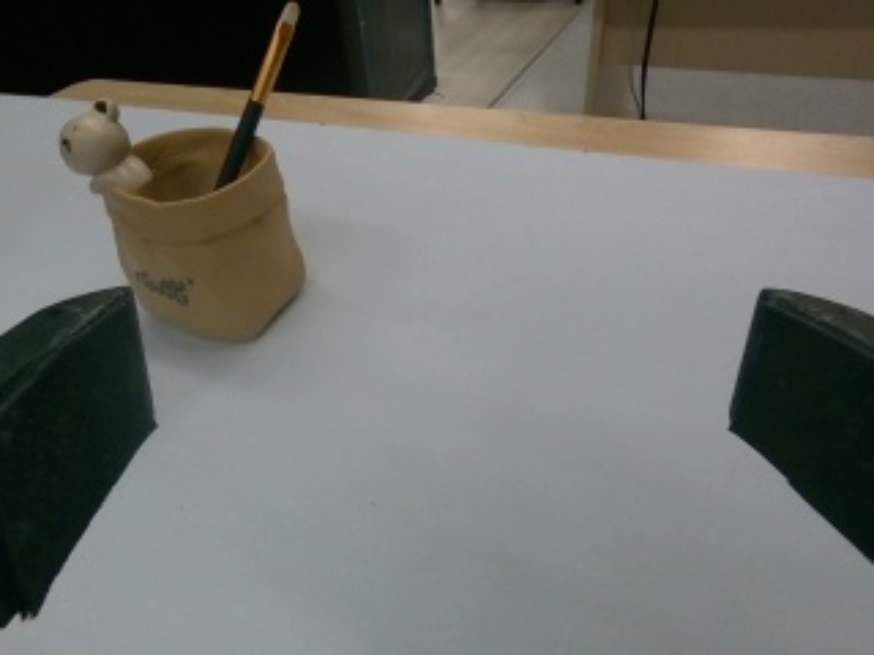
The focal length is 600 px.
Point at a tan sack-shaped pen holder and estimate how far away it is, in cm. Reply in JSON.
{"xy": [206, 244], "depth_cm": 24.0}
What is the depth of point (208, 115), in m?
0.498
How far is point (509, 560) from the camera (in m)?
0.185
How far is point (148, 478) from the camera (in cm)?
22.5
